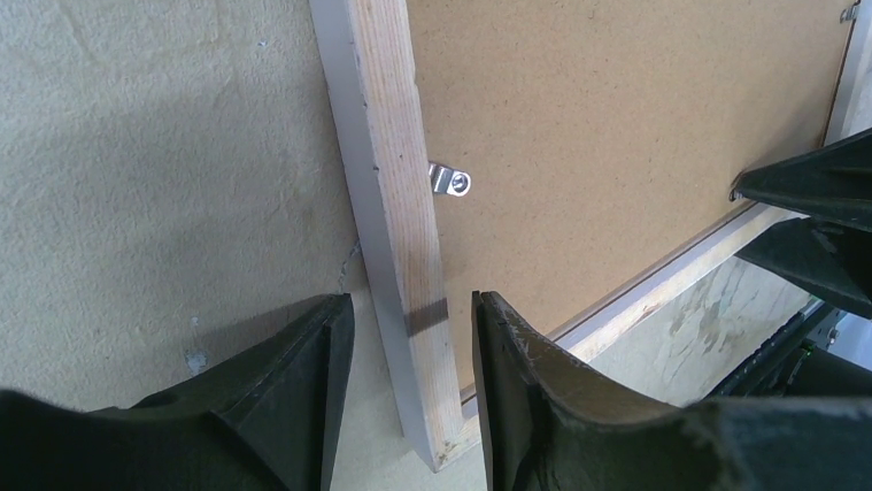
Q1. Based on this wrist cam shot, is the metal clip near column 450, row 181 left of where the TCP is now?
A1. No

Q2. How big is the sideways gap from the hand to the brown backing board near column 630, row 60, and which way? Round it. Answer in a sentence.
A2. Lining my fingers up with the brown backing board near column 630, row 60 takes a sideways move of 8cm right.

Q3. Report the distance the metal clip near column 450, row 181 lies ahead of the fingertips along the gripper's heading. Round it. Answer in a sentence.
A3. Along the gripper's pointing direction, the metal clip near column 450, row 181 lies ahead of the fingertips by 3cm.

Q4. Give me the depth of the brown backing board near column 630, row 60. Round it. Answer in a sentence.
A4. The brown backing board near column 630, row 60 is at a depth of 18cm.

